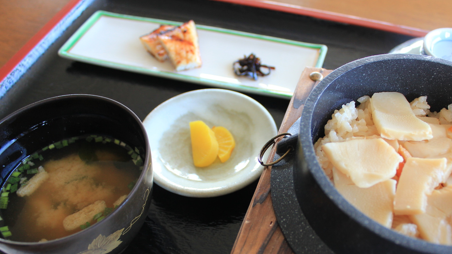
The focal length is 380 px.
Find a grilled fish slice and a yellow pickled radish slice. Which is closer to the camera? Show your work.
Grilled fish slice: pixel (182, 46), depth ≈ 32.4 cm
Yellow pickled radish slice: pixel (203, 144), depth ≈ 26.9 cm
Depths: 26.9 < 32.4
Closer: yellow pickled radish slice
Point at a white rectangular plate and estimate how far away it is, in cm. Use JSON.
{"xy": [214, 48], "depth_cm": 34.6}
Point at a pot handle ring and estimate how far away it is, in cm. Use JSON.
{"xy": [269, 145], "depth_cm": 22.1}
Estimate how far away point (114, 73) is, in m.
0.331
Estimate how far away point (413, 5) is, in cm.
41.3
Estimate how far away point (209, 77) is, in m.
0.326
